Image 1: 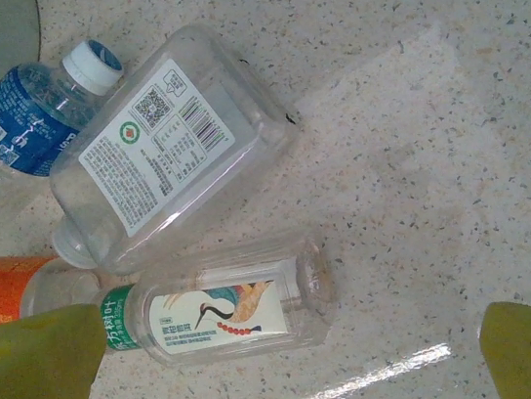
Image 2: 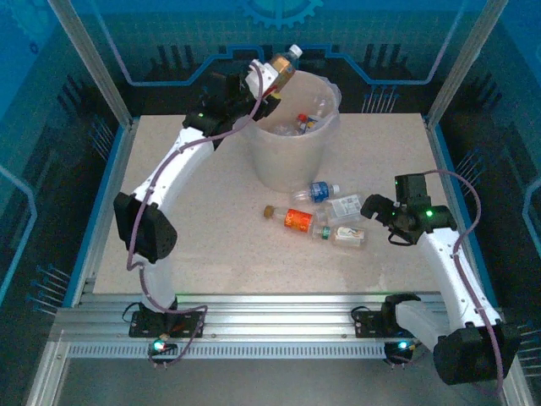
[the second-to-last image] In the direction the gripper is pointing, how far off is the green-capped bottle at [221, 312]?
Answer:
About 7.3 cm.
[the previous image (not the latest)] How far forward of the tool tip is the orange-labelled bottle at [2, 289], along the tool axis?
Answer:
About 11.0 cm.
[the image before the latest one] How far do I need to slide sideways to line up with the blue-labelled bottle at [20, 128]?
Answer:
Left by 16.1 cm.
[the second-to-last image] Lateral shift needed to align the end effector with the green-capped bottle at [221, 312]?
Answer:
Left by 3.4 cm.
